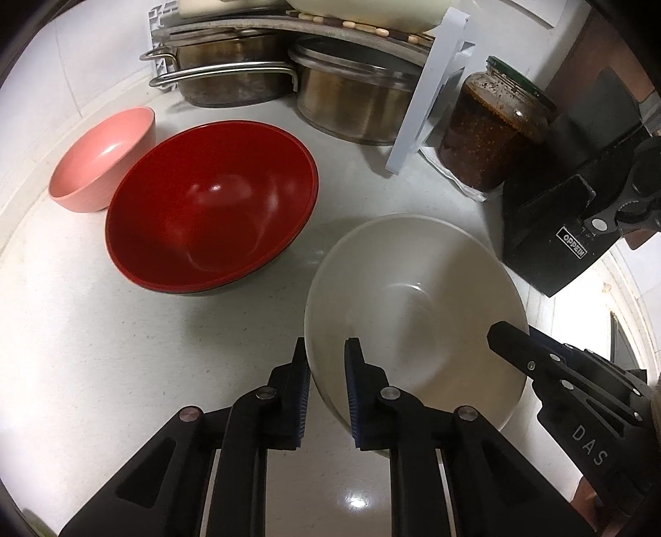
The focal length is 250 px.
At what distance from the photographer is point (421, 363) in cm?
14.8

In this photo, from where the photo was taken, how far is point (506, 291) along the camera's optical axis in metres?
0.13

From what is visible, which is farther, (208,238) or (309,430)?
(208,238)

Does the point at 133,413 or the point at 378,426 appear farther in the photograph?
the point at 133,413

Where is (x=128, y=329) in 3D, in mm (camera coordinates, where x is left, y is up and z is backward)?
(138, -34, -133)

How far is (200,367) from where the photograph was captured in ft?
0.44

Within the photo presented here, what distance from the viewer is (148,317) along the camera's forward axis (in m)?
0.14

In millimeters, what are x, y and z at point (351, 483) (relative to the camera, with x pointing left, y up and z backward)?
(-14, -123, -116)

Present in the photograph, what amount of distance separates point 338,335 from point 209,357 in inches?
3.12

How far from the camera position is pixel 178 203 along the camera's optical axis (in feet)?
0.48

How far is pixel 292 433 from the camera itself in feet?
0.21

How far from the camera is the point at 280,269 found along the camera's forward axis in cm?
16.7

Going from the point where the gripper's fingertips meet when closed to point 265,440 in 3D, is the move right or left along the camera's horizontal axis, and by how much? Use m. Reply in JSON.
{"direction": "left", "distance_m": 0.018}

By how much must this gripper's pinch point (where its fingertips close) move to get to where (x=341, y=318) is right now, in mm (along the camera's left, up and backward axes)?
(-7, 13, -10)

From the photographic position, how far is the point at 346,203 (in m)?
0.20

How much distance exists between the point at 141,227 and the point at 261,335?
0.10 metres

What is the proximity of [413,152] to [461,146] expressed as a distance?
0.173 feet

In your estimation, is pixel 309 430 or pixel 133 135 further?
pixel 133 135

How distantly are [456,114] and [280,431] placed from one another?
287 mm

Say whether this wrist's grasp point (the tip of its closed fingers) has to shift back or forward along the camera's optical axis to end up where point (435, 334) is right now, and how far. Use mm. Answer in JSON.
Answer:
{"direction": "forward", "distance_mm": 25}

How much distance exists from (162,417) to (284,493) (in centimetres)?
8.7

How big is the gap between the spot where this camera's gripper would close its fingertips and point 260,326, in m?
0.05

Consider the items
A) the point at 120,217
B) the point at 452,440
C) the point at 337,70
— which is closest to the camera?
the point at 452,440

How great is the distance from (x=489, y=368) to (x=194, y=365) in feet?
0.58

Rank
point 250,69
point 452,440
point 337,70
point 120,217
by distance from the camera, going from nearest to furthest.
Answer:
1. point 452,440
2. point 120,217
3. point 337,70
4. point 250,69

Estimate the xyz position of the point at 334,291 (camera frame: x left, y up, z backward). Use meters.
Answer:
(-0.003, -0.005, -0.128)

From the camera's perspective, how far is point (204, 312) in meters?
0.15
